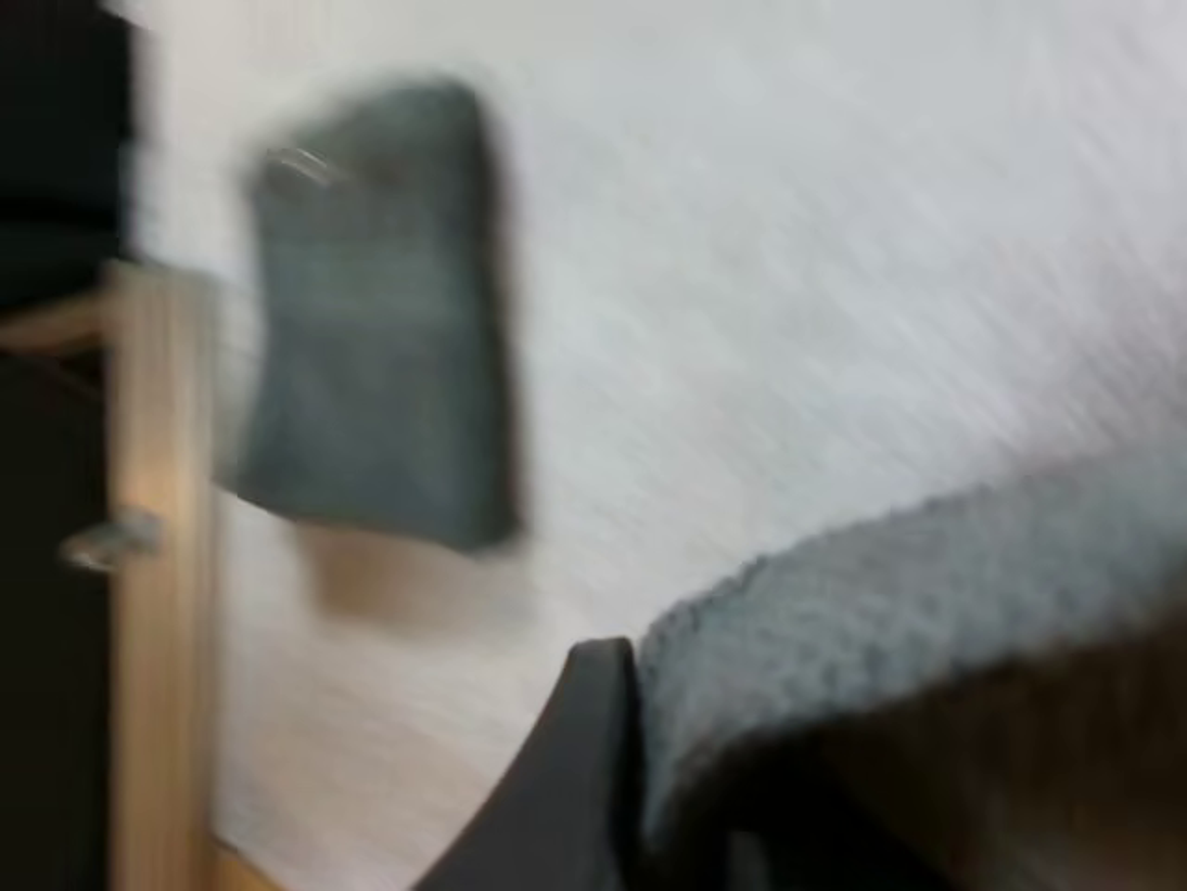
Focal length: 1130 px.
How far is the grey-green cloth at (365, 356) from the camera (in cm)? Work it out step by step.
Physical size ≈ 13.9 cm
Opposite edges: (351, 109), (376, 528)
Size in pixels = √((376 - 351)² + (528 - 109)²) = 420 px
Distance = focal length × physical size / size in pixels = 1130 × 13.9 / 420 = 37.4 cm
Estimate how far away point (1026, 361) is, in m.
0.250
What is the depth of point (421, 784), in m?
0.418
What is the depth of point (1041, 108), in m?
0.241
